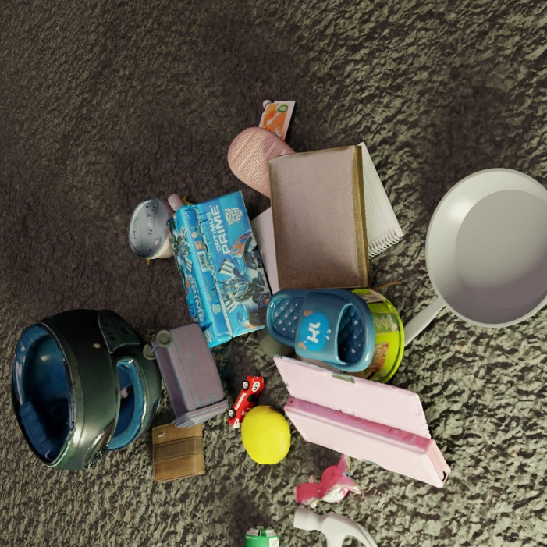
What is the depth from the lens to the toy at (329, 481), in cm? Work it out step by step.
Opposite edges: (295, 499), (349, 475)
Real size across the line of sight ≈ 8.7 cm
Apparent size = √((349 - 295)² + (499 - 475)²) = 59 px
Focal length ≈ 720 px
Depth = focal length × real size / apparent size = 720 × 8.7 / 59 = 106.2 cm
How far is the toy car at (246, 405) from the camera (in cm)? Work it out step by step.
Opposite edges: (259, 375), (232, 427)
Real size across the line of sight ≈ 9.6 cm
Apparent size = √((259 - 232)² + (427 - 375)²) = 59 px
Depth = focal length × real size / apparent size = 720 × 9.6 / 59 = 117.2 cm
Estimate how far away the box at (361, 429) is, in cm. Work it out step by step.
Opposite edges: (284, 409), (449, 466)
Real size across the line of sight ≈ 23.8 cm
Apparent size = √((449 - 284)² + (466 - 409)²) = 175 px
Depth = focal length × real size / apparent size = 720 × 23.8 / 175 = 97.9 cm
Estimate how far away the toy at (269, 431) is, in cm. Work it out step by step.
Opposite edges: (264, 405), (264, 464)
Real size across the line of sight ≈ 9.5 cm
Apparent size = 464 - 405 = 59 px
Depth = focal length × real size / apparent size = 720 × 9.5 / 59 = 115.9 cm
